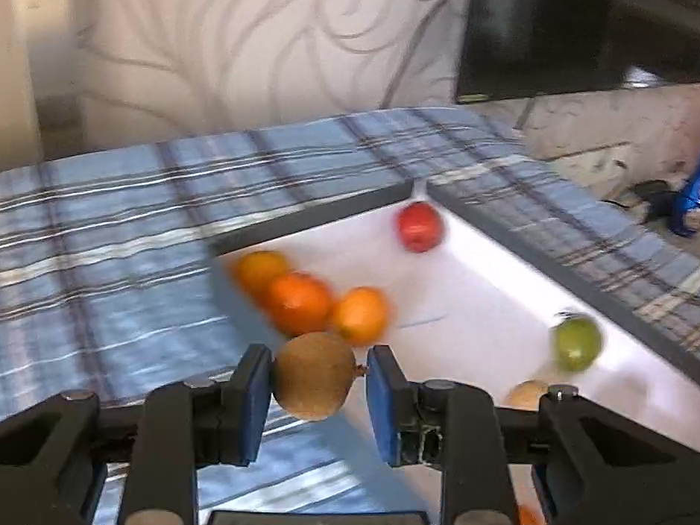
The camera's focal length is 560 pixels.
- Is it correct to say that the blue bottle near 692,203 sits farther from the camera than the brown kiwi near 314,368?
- Yes
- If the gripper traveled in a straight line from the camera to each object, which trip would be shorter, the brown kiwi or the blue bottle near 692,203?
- The brown kiwi
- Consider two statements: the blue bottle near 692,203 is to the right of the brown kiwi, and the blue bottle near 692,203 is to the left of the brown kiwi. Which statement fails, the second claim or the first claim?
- The second claim
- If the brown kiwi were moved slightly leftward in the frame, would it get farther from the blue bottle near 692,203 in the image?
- Yes
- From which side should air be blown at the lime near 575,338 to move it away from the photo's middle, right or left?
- Left
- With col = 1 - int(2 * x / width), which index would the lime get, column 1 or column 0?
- Column 0
